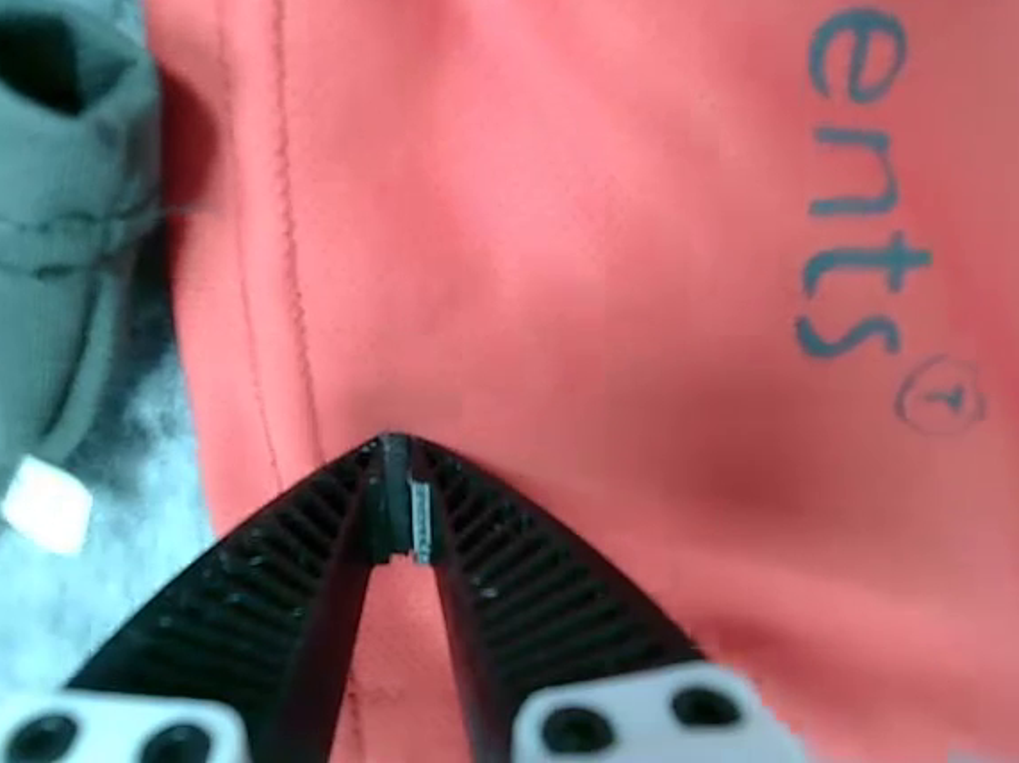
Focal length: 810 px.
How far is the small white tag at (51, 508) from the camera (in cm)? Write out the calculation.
Actual size ≈ 1.3 cm
Edge pixels: (7, 487), (88, 527)
Size in the image = √((88 - 7)² + (527 - 487)²) = 90 px
Distance from the camera = focal length · actual size / size in the image = 810 · 1.3 / 90 = 11.7 cm
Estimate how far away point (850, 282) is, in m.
0.111
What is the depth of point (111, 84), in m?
0.091
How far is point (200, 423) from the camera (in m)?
0.118
